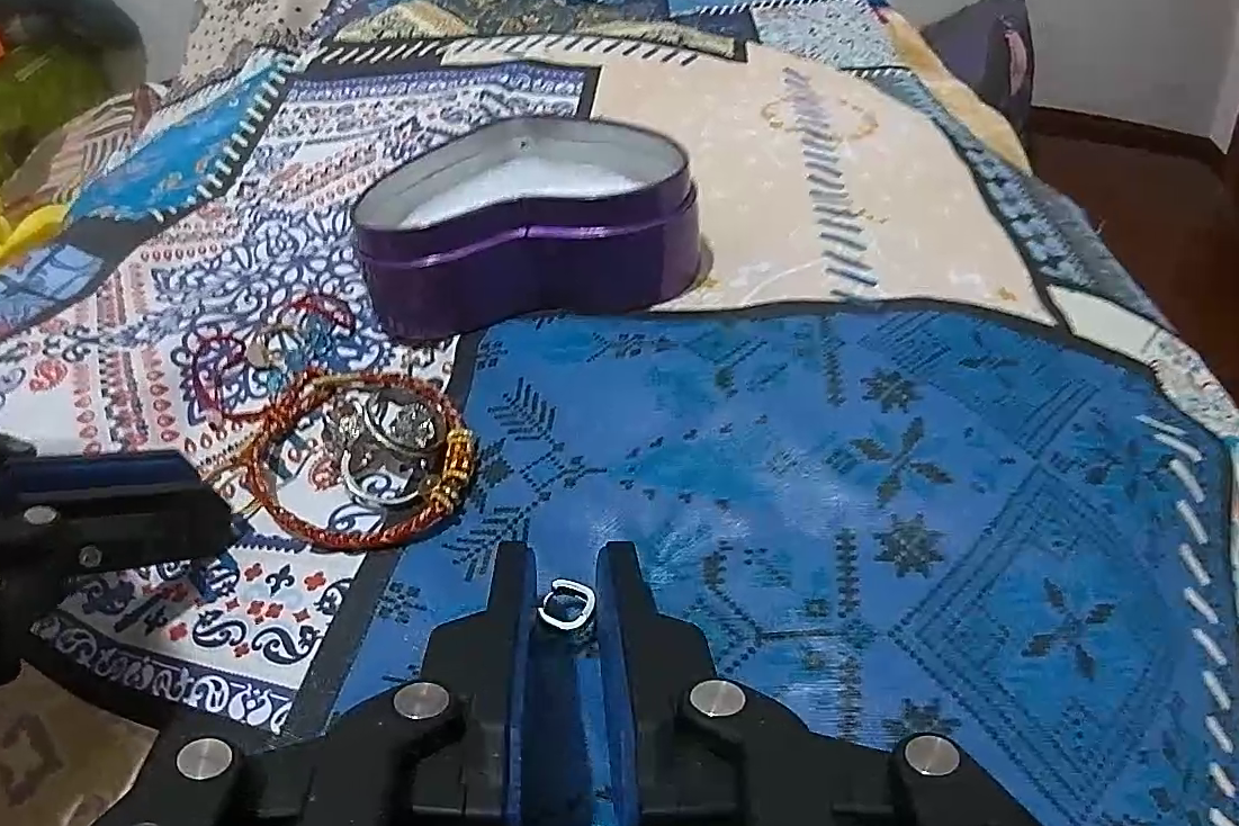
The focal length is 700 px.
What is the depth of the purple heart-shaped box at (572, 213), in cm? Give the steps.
Real size ≈ 9.4 cm
Opposite edges: (357, 246), (697, 195)
Size in pixels = sqrt((697 - 357)^2 + (246 - 195)^2) = 344 px
Distance from the camera = focal length * real size / size in pixels = 700 * 9.4 / 344 = 19.1 cm
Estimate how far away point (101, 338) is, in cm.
20.1
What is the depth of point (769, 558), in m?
0.12
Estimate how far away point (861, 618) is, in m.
0.11
